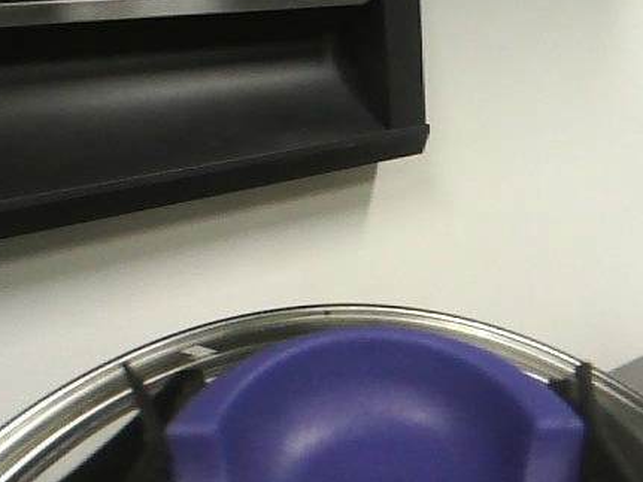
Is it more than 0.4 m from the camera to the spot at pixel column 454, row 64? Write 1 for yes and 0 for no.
1
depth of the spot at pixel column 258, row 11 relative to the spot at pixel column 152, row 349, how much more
approx. 0.305 m
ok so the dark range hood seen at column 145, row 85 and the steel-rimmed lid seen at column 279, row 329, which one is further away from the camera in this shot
the dark range hood
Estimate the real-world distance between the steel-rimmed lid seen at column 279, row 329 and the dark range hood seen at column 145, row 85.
approx. 0.341 m
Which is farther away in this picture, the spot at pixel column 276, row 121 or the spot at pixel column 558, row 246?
the spot at pixel column 558, row 246
